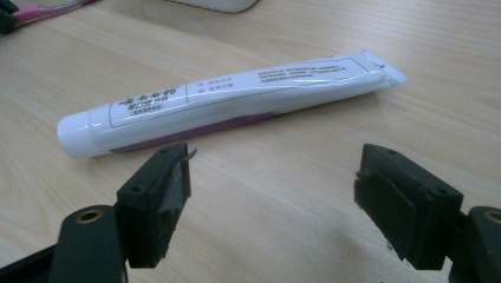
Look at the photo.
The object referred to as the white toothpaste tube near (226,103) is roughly 20 cm long.
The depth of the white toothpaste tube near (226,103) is 14 cm.
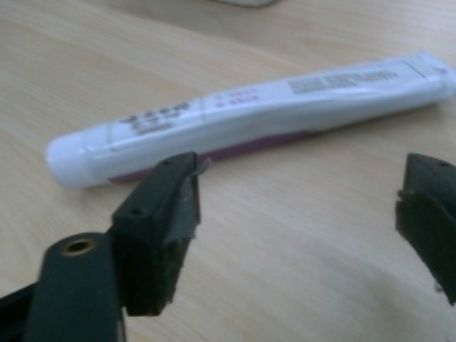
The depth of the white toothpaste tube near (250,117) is 16 cm.
